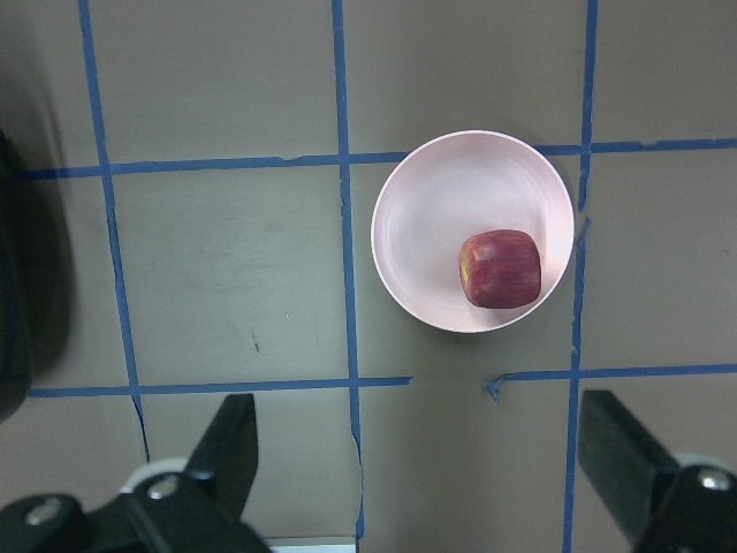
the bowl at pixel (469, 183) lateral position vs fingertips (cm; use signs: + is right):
+7.0
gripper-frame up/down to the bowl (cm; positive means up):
+4.9
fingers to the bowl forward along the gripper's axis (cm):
39.3
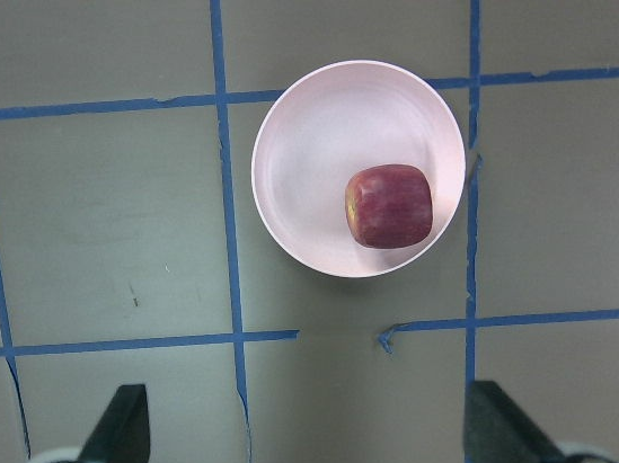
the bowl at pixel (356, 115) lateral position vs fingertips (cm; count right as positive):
+6.4
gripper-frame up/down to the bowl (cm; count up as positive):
+11.0
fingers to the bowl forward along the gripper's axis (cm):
36.8
